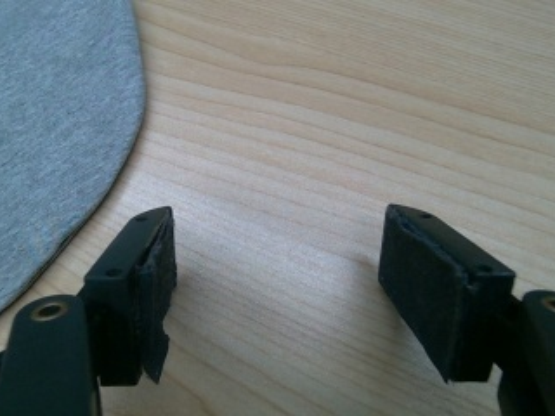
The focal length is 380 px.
Q: quick q: point 23,37 farther from cam than point 370,283? (yes/no)
A: yes
Q: Distance of point 205,307 from the lens? Tell me briefly.
A: The camera sees point 205,307 at a depth of 0.107 meters.
Q: Please tell me the depth of point 111,75 as seen from the camera. Tell me briefly.
A: In camera coordinates, point 111,75 has a depth of 0.147 meters.
Q: Out of point 384,318 and point 392,32, which one is the farther away? Answer in a sentence.
A: Checking point 384,318 against point 392,32, the farther from the camera turns out to be point 392,32.
Q: Report the depth value at point 290,368. Tell me briefly.
A: The photo places point 290,368 at a depth of 0.103 meters.
Q: Between point 384,318 and point 111,75, what's the distance? Answer in a sentence.
A: The actual distance between point 384,318 and point 111,75 is close to 0.135 meters.
Q: Estimate the real-world distance between point 290,368 and point 370,283. Tell me briefly.
A: The distance of point 290,368 from point 370,283 is about 0.036 meters.
